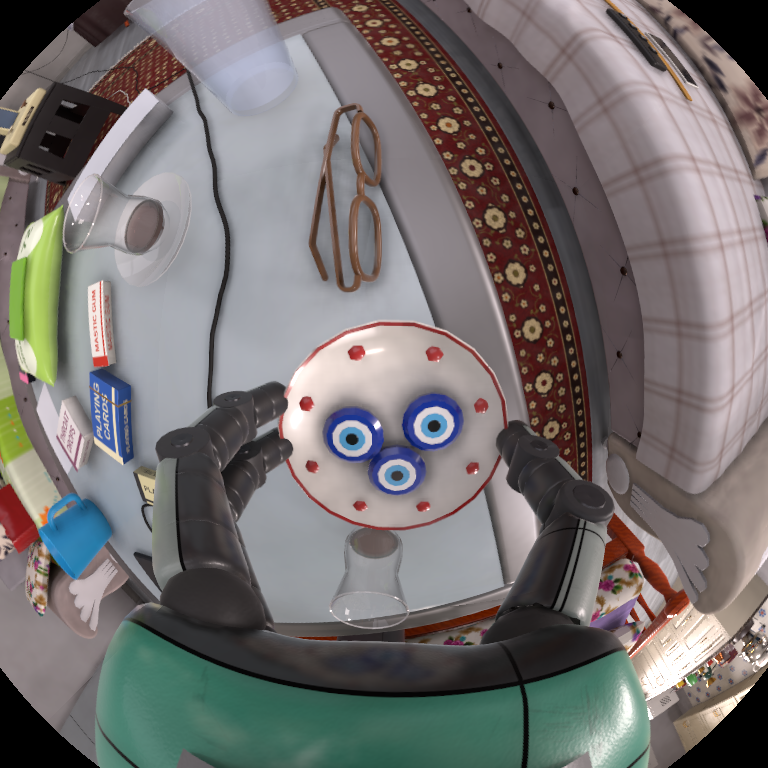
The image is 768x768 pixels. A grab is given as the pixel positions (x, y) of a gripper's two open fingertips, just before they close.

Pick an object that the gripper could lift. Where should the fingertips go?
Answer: [[304, 202], [395, 197]]

